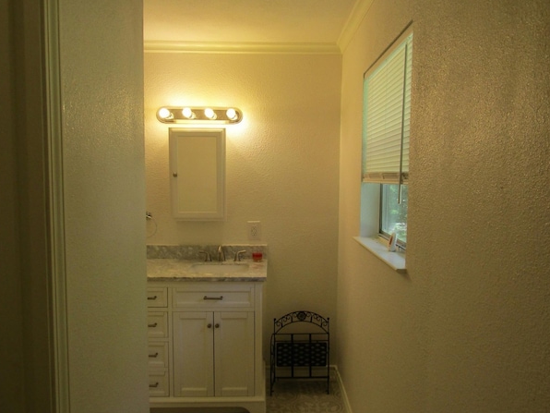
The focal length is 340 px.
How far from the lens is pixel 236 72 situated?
249cm

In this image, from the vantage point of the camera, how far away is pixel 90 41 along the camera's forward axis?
0.70m

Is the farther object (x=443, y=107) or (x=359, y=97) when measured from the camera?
(x=359, y=97)

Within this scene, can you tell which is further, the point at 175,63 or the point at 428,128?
the point at 175,63

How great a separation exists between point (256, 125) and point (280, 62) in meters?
0.49

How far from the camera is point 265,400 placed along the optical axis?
2174 mm

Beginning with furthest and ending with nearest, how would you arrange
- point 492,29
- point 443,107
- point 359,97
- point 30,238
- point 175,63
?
1. point 175,63
2. point 359,97
3. point 443,107
4. point 492,29
5. point 30,238

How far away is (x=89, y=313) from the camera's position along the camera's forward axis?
688 mm

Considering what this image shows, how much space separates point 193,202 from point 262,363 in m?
1.22

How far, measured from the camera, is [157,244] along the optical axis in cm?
260

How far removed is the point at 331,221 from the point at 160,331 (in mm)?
1396

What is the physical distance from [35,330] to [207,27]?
2.12m

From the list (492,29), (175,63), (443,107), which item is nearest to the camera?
(492,29)

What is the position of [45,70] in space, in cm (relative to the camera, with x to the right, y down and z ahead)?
(-36, -21, 54)

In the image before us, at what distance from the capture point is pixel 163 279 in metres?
2.12

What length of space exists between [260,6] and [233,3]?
0.15m

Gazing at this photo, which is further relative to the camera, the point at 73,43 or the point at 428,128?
the point at 428,128

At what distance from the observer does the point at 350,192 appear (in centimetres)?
217

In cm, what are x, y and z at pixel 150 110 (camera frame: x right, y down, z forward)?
(-91, -70, 252)

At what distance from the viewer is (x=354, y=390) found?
6.55 feet

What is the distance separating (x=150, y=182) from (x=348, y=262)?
5.05 feet

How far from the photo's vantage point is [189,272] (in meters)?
2.23

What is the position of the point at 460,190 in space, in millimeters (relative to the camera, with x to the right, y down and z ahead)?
(455, -38, 828)
